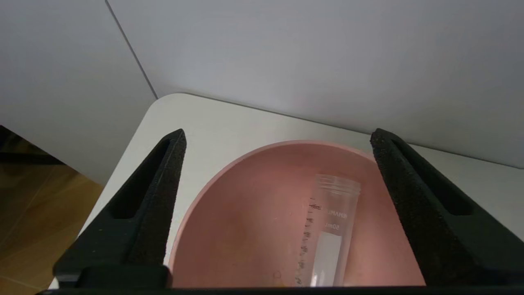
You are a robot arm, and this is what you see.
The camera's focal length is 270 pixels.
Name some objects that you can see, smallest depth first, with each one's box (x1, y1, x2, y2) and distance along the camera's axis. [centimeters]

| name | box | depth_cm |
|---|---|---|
| clear plastic tube | [295, 175, 360, 287] | 19.3 |
| pink bowl | [169, 141, 425, 288] | 19.5 |

